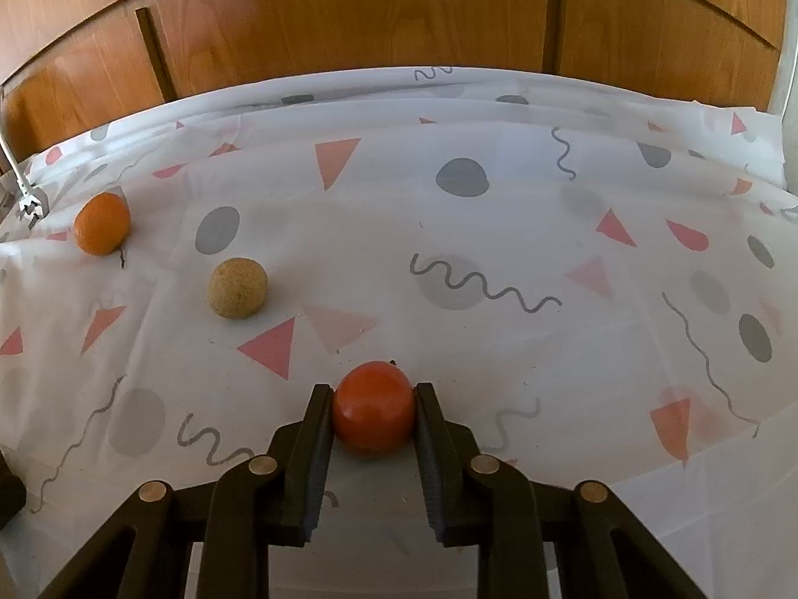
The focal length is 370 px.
Q: Is the tomato near (374, 404) wider than what fits between fingers that open to 4.4 cm? Return JSON.
A: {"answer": false}
Q: one word, left or right: which side of the tomato near (374, 404) is the small yellow fruit near (238, 283) on in the picture? Return JSON.
A: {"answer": "left"}
Q: Which way, up or down in the image, would the tomato near (374, 404) have to slide to end up at the small yellow fruit near (238, 283)? Return JSON.
A: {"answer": "up"}
